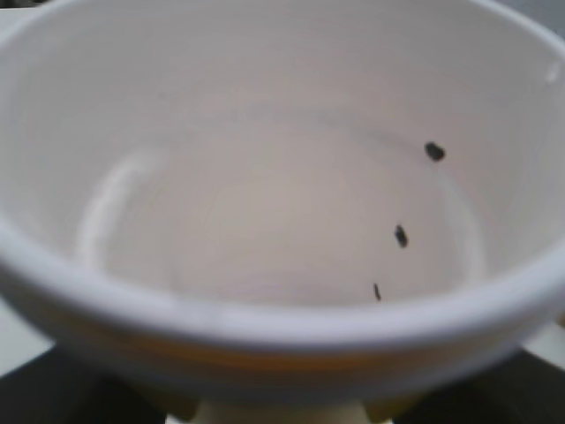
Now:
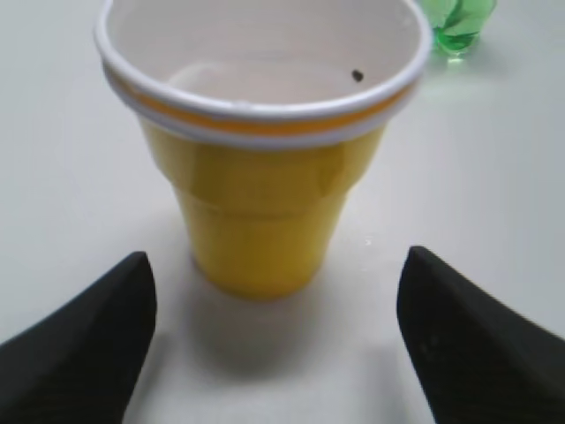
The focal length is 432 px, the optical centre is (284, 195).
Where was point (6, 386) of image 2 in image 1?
on the gripper
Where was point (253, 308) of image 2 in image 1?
out of view
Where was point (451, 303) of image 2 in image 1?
on the gripper
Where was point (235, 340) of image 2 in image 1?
out of view
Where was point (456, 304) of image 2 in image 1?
on the gripper
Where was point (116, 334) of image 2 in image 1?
on the gripper
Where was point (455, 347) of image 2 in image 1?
on the gripper
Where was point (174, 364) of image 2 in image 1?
out of view
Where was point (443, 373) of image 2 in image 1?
on the gripper
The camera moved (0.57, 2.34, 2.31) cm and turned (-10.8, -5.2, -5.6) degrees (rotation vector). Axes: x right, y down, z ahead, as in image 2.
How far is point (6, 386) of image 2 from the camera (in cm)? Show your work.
Same point in image 1: it moves with the camera, so can't triangulate
Depth ~ 6.2 cm
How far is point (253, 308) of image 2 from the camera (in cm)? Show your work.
Same point in image 1: out of view, so can't triangulate
Depth ~ 14.2 cm
